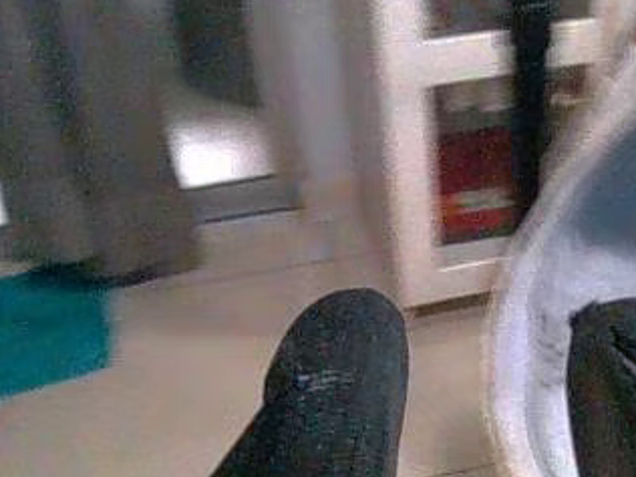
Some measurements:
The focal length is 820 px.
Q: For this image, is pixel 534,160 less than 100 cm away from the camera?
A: yes
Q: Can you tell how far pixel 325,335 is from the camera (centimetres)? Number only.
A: 8.5
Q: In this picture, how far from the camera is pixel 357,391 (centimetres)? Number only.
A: 7.5
